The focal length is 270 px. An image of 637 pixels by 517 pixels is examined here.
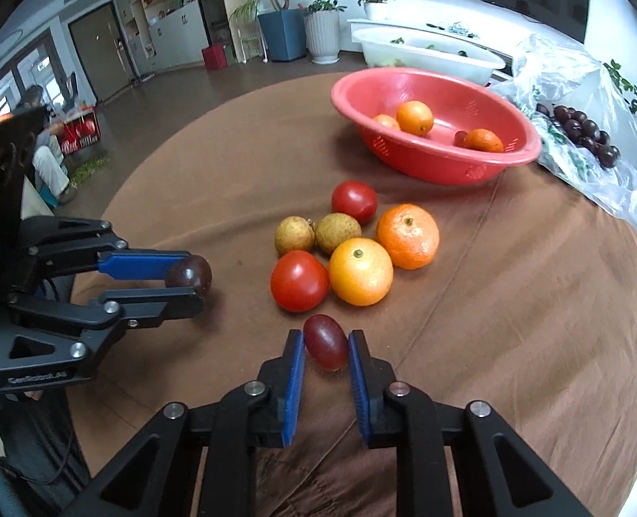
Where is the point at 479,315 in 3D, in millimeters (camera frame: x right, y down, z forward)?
(98, 34, 141)

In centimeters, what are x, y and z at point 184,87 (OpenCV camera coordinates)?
(-135.8, -174.0, 207.5)

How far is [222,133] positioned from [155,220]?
0.147 metres

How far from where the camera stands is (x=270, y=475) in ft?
0.336

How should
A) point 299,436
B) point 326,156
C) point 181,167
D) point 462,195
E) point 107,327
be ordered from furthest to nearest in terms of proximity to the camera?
point 181,167 → point 326,156 → point 462,195 → point 299,436 → point 107,327

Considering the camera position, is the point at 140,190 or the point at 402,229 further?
the point at 140,190

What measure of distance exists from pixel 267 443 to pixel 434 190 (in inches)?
8.18

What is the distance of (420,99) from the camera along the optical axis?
0.257m

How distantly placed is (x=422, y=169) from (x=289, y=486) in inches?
8.78

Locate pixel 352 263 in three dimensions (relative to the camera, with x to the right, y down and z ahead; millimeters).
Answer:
(17, 2, 133)

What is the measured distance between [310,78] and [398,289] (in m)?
0.407

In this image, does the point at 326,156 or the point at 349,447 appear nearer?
the point at 349,447

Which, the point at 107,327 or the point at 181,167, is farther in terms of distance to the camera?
the point at 181,167

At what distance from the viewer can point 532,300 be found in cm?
14.0

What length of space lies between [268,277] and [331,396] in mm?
83

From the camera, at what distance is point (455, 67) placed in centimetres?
23.2

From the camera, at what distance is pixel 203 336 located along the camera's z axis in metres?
0.151

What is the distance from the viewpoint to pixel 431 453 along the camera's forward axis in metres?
0.048

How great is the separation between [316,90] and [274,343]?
14.32 inches

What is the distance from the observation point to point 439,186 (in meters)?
0.204

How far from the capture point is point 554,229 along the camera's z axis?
171 mm

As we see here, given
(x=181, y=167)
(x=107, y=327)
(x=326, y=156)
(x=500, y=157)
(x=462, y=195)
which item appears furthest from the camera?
(x=181, y=167)

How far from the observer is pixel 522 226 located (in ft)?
0.575
